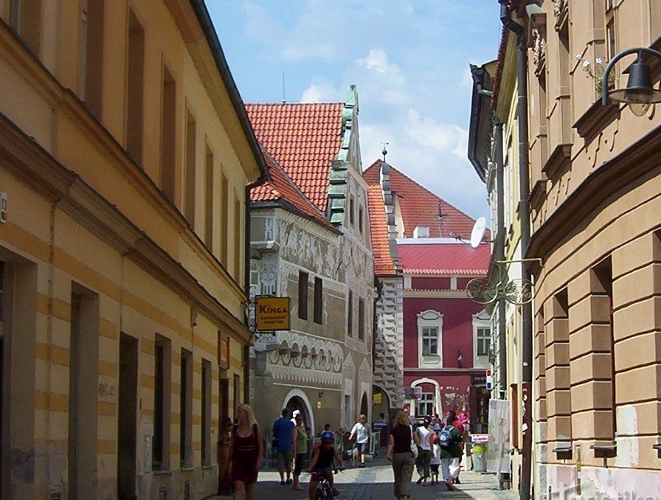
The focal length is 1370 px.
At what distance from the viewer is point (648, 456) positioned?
13.9 metres

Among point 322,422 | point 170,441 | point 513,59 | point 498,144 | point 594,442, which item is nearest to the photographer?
point 594,442

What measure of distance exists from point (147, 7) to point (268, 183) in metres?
24.7

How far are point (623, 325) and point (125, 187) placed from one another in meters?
6.41

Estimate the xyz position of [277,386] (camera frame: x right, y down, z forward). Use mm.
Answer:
(-1679, 4333, 43524)

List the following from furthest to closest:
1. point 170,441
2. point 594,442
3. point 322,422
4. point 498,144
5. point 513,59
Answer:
1. point 322,422
2. point 498,144
3. point 513,59
4. point 170,441
5. point 594,442

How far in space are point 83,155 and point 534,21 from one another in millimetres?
9174

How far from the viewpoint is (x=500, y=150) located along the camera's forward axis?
1308 inches

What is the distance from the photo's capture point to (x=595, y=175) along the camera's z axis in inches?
599

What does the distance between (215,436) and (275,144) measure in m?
25.8

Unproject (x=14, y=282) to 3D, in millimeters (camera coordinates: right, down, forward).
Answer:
(-2958, 300, 12807)

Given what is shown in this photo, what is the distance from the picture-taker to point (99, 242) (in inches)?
617

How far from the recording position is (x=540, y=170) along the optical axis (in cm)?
2146

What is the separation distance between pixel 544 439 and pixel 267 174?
1501cm

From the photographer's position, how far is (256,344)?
140 feet

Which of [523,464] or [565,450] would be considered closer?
[565,450]

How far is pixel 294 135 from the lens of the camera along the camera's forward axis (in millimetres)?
52770

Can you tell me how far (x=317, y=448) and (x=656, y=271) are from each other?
7.95m

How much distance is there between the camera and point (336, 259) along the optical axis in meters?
49.6

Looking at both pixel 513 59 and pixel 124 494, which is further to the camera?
pixel 513 59

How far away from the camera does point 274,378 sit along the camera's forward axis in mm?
43306

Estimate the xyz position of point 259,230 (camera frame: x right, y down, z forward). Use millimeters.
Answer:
(-2250, -618, 43230)

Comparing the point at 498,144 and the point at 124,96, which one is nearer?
the point at 124,96
